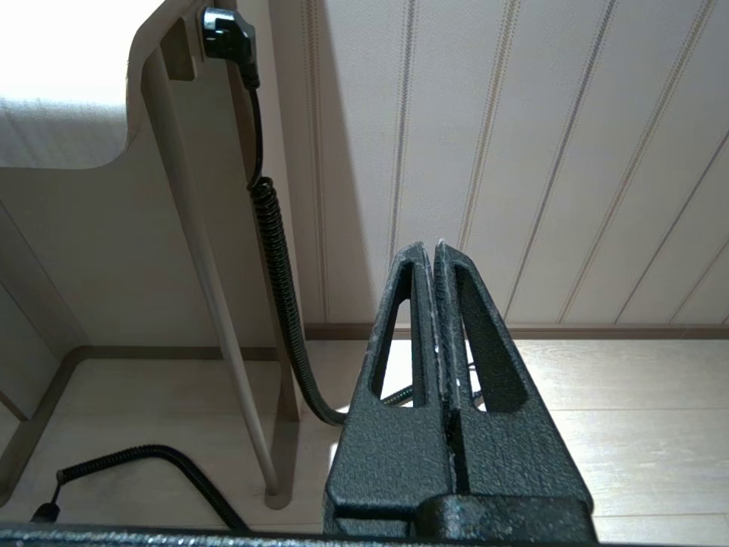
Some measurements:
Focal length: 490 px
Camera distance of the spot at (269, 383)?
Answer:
About 1020 mm.
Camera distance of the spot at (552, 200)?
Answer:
About 820 mm.
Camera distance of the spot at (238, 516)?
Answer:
About 830 mm.
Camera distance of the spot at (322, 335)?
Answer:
About 1085 mm.
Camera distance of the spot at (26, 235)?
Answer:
About 821 mm.
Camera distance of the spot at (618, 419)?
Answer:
About 910 mm.
